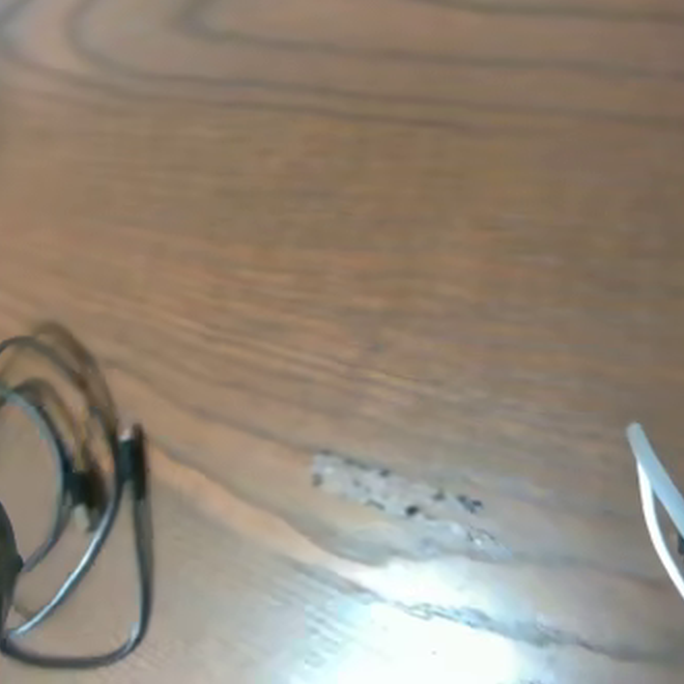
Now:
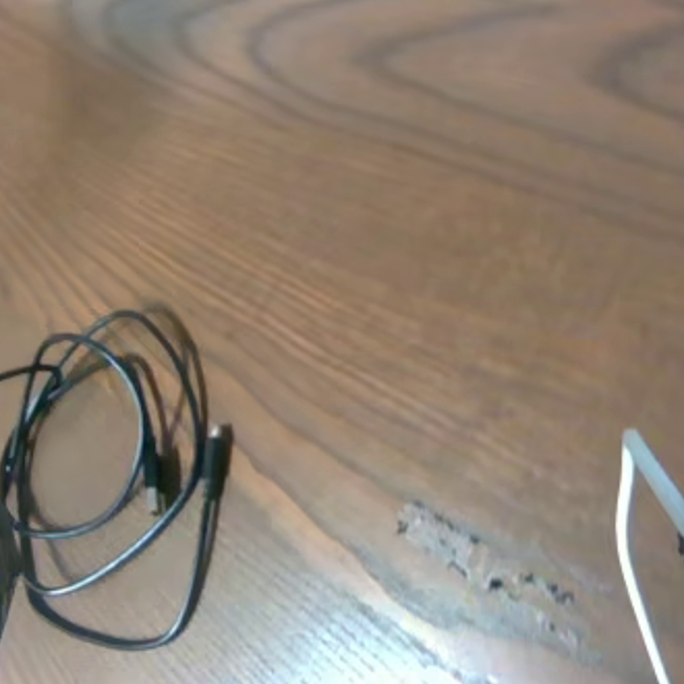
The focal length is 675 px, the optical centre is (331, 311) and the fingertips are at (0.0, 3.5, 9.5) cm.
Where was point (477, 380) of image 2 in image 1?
[354, 318]
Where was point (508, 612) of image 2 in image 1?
[429, 533]
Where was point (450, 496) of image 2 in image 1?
[353, 437]
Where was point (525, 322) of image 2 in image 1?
[385, 250]
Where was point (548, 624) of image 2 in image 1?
[465, 534]
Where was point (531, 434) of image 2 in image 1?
[414, 357]
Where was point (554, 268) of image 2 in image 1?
[401, 189]
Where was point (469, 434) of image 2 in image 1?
[357, 373]
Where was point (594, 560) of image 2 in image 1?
[493, 462]
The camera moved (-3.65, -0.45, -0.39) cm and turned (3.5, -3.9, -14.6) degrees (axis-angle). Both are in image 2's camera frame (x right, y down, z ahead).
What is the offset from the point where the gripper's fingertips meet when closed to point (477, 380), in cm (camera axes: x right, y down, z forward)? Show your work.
Same point in image 1: (354, 318)
Lens distortion: small
Corrected for the turn = (354, 318) rotated by (-3.5, 3.9, 14.6) degrees = (392, 370)
Shift in x = 392 - 477 = -85 px
Pixels from centre = 392 - 331 = 61 px
Depth = (focal length * move right - pixels from centre * move ahead) / shift = (675 * (-3.65) - 61 * (-0.39)) / (-85) = (-2463.75 - (-23.79)) / (-85) = -2439.96 / (-85) = 28.7 cm
Right of the camera = (x - centre x) * depth / focal length = (477 - 331) * 28.7 / 675 = 6.2 cm
Down from the camera = (y - centre y) * depth / focal length = (380 - 311) * 28.7 / 675 = 2.9 cm
From the fingertips = (right, down, depth) - fingertips = (6.2, 2.9, 28.7) - (0.0, 3.5, 9.5) = (6.2, -0.6, 19.2) cm
Between the fingers? no
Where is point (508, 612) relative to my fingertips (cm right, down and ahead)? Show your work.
Same point in image 1: (429, 533)
Lens distortion: small
Corrected for the turn = (429, 533) rotated by (-3.5, 3.9, 14.6) degrees = (412, 606)
Shift in x = 412 - 508 = -96 px
Pixels from centre = 412 - 331 = 81 px
Depth = (focal length * move right - pixels from centre * move ahead) / shift = (675 * (-3.65) - 81 * (-0.39)) / (-96) = (-2463.75 - (-31.59)) / (-96) = -2432.16 / (-96) = 25.3 cm
Right of the camera = (x - centre x) * depth / focal length = (508 - 331) * 25.3 / 675 = 6.6 cm
Down from the camera = (y - centre y) * depth / focal length = (612 - 311) * 25.3 / 675 = 11.3 cm
From the fingertips = (right, down, depth) - fingertips = (6.6, 11.3, 25.3) - (0.0, 3.5, 9.5) = (6.6, 7.8, 15.8) cm
Between the fingers? no
